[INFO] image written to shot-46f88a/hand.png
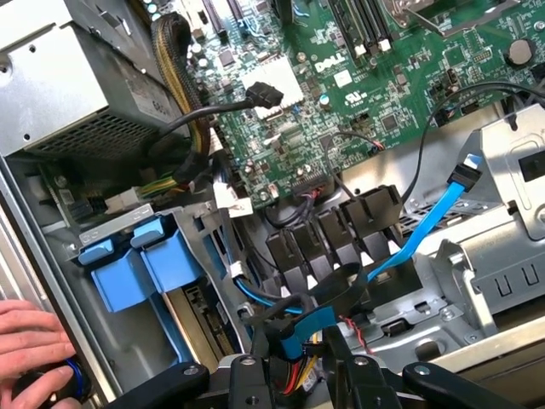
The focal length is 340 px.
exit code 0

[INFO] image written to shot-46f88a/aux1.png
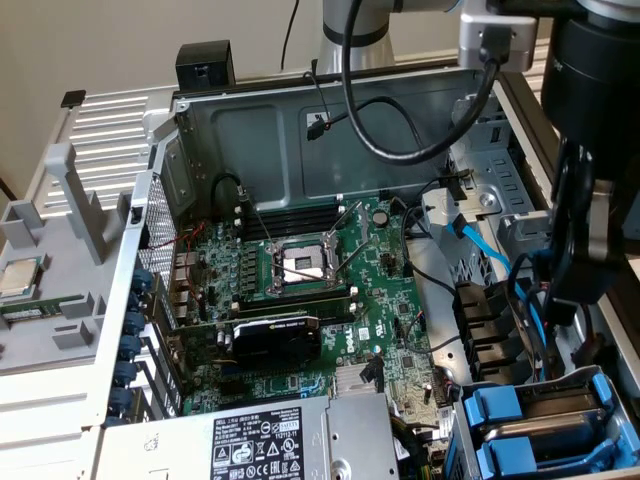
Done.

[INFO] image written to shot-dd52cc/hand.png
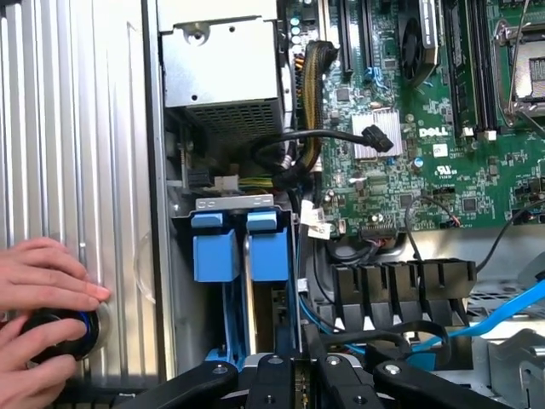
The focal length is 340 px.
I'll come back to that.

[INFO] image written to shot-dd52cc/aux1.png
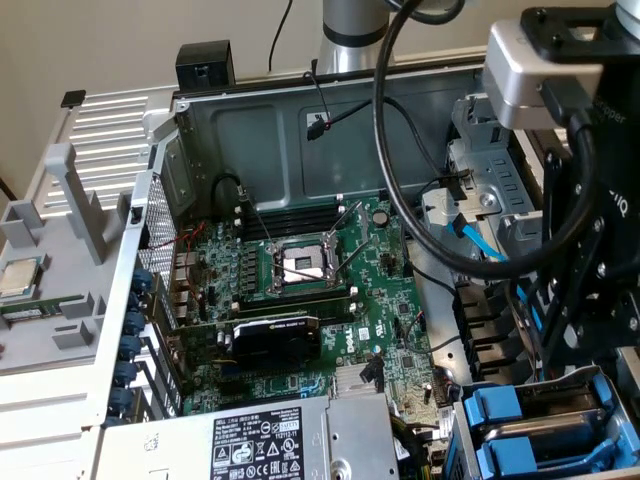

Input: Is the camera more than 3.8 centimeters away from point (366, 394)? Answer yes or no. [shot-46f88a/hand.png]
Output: Yes
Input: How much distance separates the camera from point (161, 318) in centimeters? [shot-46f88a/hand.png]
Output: Roughly 20.9 centimeters
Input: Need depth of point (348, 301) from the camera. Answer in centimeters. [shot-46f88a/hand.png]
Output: Roughly 15.6 centimeters
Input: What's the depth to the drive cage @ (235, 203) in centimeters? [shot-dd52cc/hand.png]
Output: Roughly 18.9 centimeters
